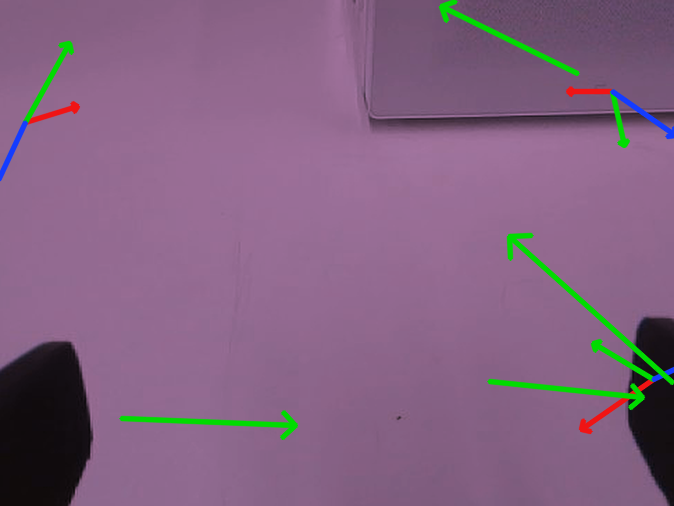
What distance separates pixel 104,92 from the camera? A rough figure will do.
50 centimetres
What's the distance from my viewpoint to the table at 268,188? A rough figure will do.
44 centimetres
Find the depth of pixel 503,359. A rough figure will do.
37 centimetres
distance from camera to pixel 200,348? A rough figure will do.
37 centimetres
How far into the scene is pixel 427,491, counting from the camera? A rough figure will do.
33 centimetres
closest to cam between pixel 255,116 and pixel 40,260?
Pixel 40,260
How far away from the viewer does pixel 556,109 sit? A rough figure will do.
45 centimetres
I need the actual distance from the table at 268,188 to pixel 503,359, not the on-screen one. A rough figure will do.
15 centimetres
